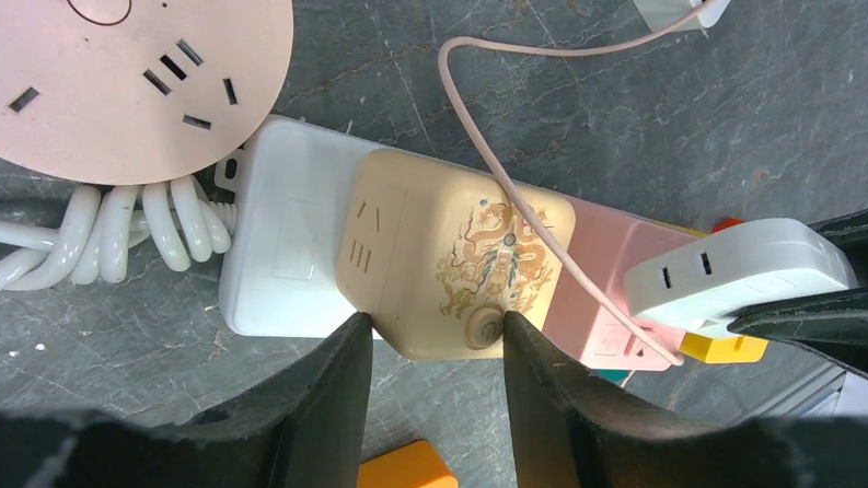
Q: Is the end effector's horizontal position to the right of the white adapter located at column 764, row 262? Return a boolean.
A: False
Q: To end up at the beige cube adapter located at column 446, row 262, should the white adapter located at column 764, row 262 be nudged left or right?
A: Left.
